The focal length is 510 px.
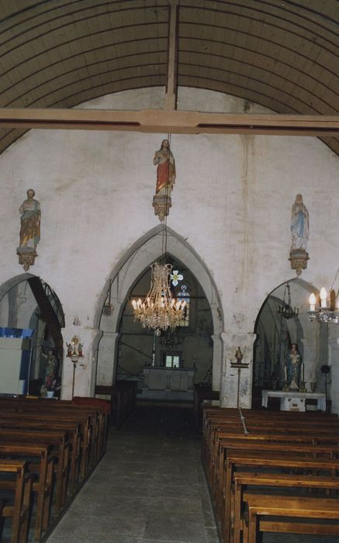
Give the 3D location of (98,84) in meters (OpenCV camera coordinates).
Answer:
(-2.00, -5.26, 14.34)

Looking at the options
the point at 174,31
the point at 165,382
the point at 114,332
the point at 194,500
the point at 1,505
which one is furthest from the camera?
the point at 165,382

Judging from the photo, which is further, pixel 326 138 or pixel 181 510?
pixel 326 138

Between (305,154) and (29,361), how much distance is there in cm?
1026

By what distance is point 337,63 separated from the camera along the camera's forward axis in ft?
36.6

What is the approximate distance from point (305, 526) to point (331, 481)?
636 millimetres

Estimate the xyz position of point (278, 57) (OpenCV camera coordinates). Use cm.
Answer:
(262, -513, 1222)

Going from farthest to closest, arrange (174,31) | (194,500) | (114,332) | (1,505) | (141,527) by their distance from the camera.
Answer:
(114,332), (174,31), (194,500), (141,527), (1,505)

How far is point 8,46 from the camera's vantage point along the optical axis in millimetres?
11281

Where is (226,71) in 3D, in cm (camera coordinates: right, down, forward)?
(153, -539, 1378)

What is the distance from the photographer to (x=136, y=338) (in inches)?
1104

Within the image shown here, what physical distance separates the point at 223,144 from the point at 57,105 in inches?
190

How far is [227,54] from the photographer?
12.9m

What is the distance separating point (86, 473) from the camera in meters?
9.07

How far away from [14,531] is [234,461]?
8.54ft

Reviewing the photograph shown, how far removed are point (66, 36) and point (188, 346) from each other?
742 inches

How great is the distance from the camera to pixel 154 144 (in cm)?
1488

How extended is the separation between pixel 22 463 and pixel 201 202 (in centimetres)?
1040

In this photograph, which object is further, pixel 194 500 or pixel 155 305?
pixel 155 305

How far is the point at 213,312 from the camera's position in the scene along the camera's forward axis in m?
18.0

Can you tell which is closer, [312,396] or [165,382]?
[312,396]

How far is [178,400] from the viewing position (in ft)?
76.3

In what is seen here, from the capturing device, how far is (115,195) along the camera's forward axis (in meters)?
14.7
